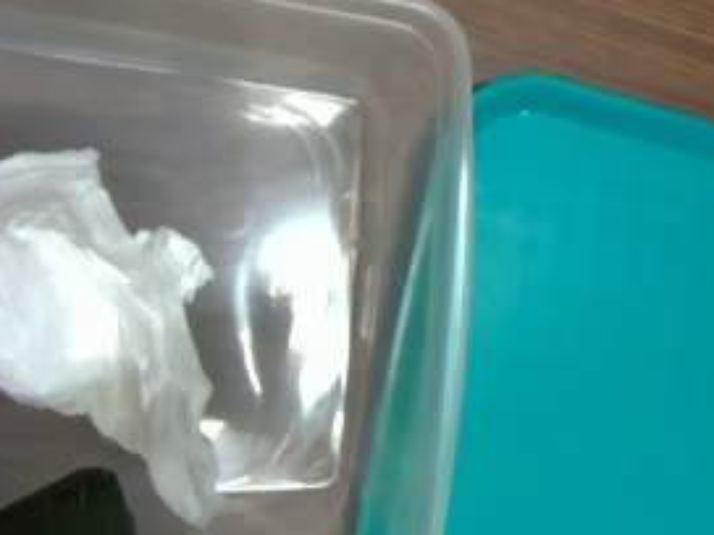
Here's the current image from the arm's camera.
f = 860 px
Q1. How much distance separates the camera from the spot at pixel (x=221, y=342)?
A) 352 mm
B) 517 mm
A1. A

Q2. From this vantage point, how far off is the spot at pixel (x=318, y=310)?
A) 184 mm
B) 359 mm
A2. B

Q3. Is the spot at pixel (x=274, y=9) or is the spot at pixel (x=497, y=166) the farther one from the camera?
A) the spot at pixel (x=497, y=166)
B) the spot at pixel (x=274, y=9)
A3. A

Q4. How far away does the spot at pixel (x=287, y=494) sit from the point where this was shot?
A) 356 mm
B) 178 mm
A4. A

